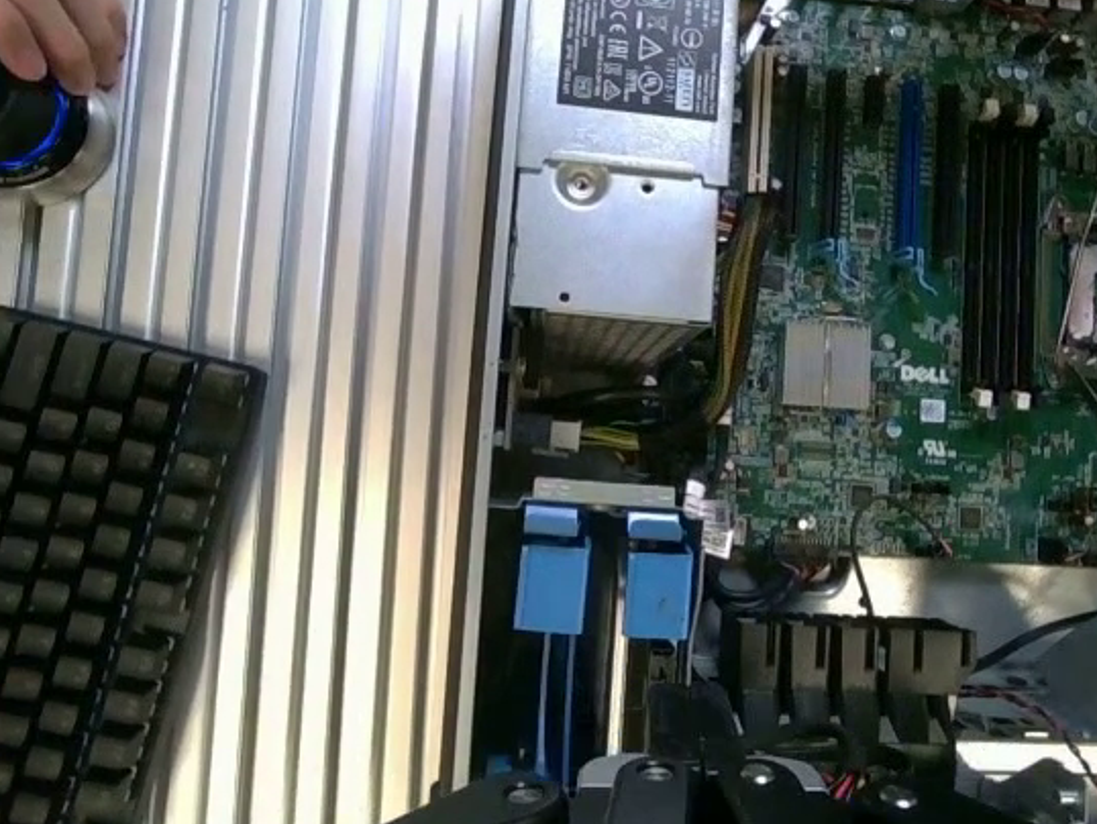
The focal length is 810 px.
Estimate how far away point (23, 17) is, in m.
0.342
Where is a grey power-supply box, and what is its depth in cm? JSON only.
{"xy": [627, 105], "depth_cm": 24.5}
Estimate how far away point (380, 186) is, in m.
0.405
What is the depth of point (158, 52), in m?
0.396
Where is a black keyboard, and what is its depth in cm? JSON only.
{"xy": [96, 574], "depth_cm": 34.2}
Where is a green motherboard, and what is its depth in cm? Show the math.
Position in the image: (994, 309)
Edge pixels: (987, 561), (1018, 20)
Apparent span = √((1018 − 987)² + (561 − 20)²) = 542 px
Physical span ≈ 28.0 cm
Depth = focal length × physical span / apparent span = 810 × 28.0 / 542 = 41.8 cm
